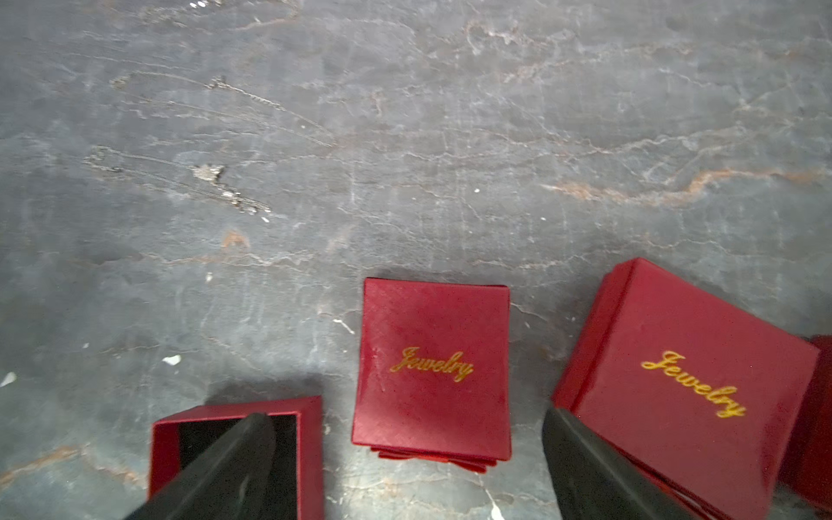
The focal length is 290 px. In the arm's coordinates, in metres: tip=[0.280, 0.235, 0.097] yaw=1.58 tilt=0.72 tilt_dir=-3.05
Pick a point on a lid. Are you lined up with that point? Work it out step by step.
Lid: pixel (432, 368)
Going straight down, the gripper lands at: (418, 391)
Offset right in the picture ~ 0.008 m
Offset up in the picture ~ 0.011 m
Picture right, in the arm's axes = (cos(yaw), sin(yaw)) = (cos(1.58), sin(1.58)) = (-0.009, 1.000)
Picture up, in the arm's axes = (-sin(yaw), cos(yaw)) = (-1.000, -0.009)
Move = offset right * picture right + offset up * picture up = 0.008 * (-0.009, 1.000) + 0.011 * (-1.000, -0.009) = (-0.011, 0.008) m
New position = tip + move = (0.280, 0.235) + (-0.011, 0.008) = (0.269, 0.243) m
Distance to move = sqrt((-0.011)**2 + 0.008**2) = 0.014 m
Lined up (within 0.02 m)? 0.014 < 0.02, so yes
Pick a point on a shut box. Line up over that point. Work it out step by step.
Shut box: pixel (689, 382)
Going straight down, the gripper lands at: (418, 391)
Offset right in the picture ~ 0.128 m
Offset up in the picture ~ 0.008 m
Picture right, in the arm's axes = (cos(yaw), sin(yaw)) = (cos(1.58), sin(1.58)) = (-0.009, 1.000)
Picture up, in the arm's axes = (-sin(yaw), cos(yaw)) = (-1.000, -0.009)
Move = offset right * picture right + offset up * picture up = 0.128 * (-0.009, 1.000) + 0.008 * (-1.000, -0.009) = (-0.009, 0.128) m
New position = tip + move = (0.280, 0.235) + (-0.009, 0.128) = (0.271, 0.363) m
Distance to move = sqrt((-0.009)**2 + 0.128**2) = 0.128 m
Lined up already (within 0.02 m)? 0.128 >= 0.02, so no
